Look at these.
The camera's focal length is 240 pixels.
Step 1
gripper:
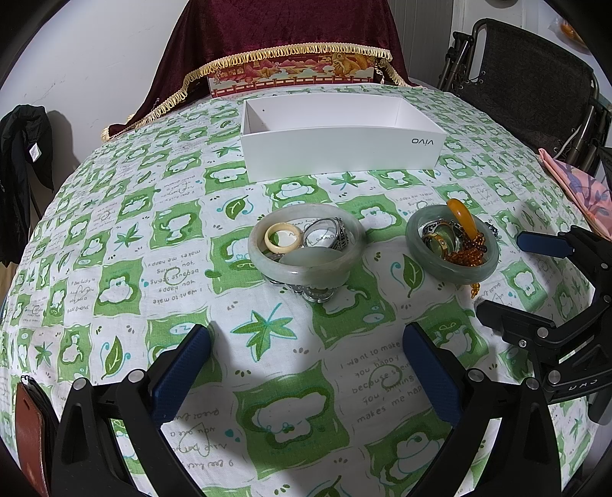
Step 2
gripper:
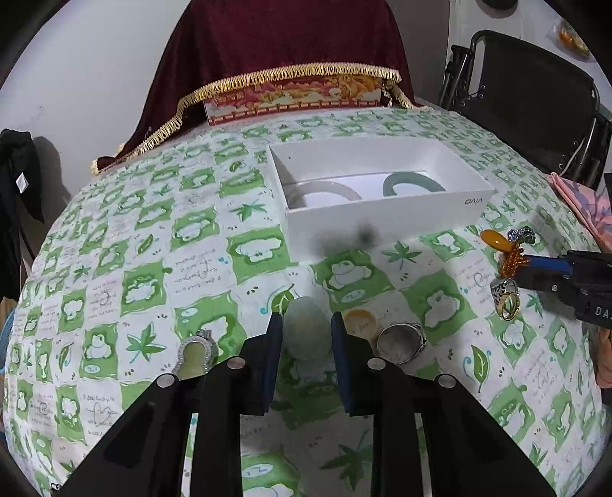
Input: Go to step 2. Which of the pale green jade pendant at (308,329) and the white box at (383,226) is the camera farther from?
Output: the white box
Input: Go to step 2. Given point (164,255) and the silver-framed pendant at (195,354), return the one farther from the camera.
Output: point (164,255)
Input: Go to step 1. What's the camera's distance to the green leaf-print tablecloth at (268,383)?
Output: 9.6 centimetres
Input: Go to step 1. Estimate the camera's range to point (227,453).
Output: 7.3 centimetres
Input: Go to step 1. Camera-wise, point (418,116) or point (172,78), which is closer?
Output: point (418,116)
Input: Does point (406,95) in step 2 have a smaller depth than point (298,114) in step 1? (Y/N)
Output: N
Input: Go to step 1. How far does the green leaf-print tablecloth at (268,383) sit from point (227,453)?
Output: 4.1 centimetres
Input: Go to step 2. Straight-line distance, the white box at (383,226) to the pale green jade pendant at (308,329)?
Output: 8.5 centimetres
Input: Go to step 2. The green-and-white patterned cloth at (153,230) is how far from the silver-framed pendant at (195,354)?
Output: 13.3 centimetres
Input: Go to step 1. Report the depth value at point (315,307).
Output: 12.0 centimetres
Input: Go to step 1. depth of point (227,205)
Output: 16.7 centimetres
